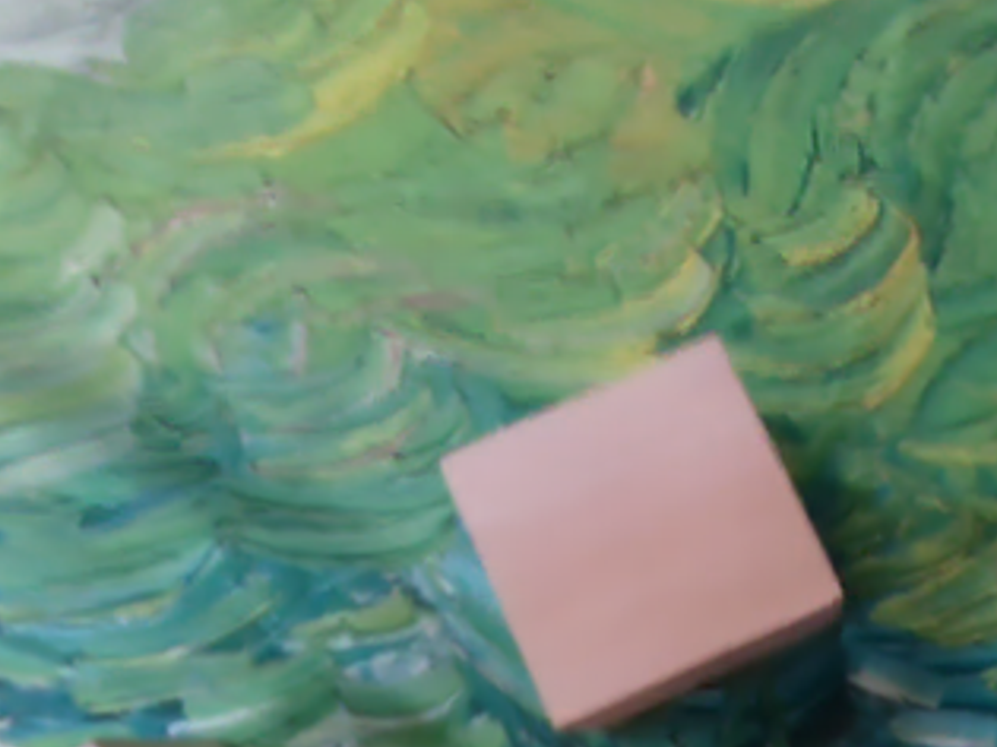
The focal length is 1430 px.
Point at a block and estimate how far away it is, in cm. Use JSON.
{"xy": [628, 501], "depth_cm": 27.1}
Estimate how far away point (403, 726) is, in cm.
32.3
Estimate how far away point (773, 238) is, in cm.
33.8
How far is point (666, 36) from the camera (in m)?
0.35
